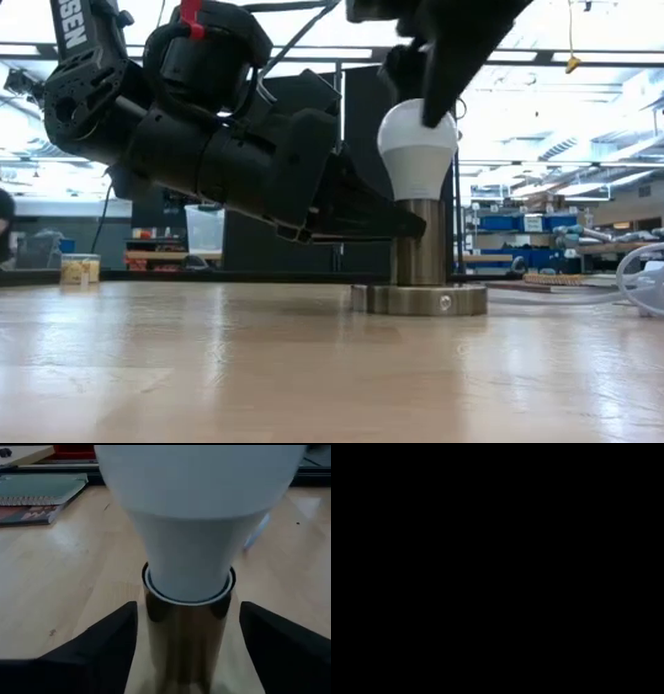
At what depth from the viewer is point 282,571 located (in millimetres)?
225

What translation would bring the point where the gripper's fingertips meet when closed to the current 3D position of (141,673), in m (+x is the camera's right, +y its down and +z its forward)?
(-0.027, 0.047, 0.034)

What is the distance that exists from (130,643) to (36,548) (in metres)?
0.23

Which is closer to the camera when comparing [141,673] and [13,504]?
[141,673]

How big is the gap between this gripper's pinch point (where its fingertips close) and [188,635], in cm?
1.4

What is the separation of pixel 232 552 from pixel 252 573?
0.531 ft

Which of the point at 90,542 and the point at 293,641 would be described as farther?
the point at 90,542

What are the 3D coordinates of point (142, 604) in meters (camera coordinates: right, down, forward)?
(-0.020, 0.030, 0.192)

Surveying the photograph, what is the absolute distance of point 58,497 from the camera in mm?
365

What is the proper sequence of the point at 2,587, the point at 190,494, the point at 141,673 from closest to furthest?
the point at 190,494 < the point at 141,673 < the point at 2,587

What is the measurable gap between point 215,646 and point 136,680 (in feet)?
0.20

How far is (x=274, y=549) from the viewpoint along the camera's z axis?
0.26 metres

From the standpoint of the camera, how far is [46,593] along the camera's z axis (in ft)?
0.67

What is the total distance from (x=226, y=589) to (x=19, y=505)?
377 millimetres

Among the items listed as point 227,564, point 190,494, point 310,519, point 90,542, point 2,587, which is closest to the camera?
point 190,494

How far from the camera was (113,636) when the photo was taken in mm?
70

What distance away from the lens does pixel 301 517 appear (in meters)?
0.32

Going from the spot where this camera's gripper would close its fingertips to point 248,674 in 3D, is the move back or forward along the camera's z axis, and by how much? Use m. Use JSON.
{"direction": "forward", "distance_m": 0.034}

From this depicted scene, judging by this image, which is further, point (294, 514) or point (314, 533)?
point (294, 514)

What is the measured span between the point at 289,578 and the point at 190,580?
0.18 meters

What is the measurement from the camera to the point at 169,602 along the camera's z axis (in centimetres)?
9.1

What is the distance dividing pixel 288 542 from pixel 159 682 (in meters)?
0.23

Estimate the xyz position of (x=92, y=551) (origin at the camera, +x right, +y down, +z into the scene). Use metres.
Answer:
(-0.085, -0.021, 0.259)

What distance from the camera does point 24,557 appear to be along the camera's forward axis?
250 millimetres

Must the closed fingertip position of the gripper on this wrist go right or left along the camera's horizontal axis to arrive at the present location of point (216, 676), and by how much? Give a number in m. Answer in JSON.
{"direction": "right", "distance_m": 0.021}

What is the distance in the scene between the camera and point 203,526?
6.0cm

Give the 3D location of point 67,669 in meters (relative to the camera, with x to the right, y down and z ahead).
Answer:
(-0.020, 0.021, 0.045)
